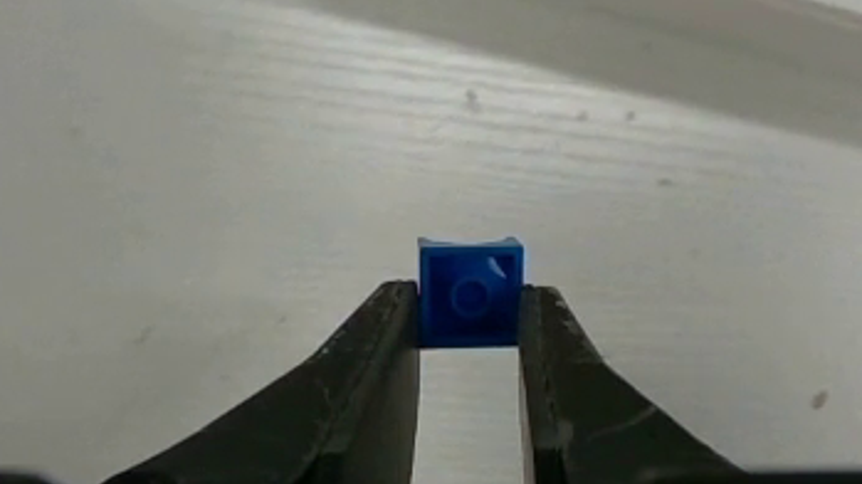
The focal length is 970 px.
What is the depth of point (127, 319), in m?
0.208
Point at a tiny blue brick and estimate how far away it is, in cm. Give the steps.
Position in the image: (470, 285)
Edges: (471, 245), (471, 346)
Size in the image = 346 - 245 = 101 px
True size: about 1.6 cm
Depth = focal length * true size / size in the image = 970 * 1.6 / 101 = 15.4 cm
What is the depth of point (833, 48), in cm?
24.2
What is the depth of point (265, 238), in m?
0.218
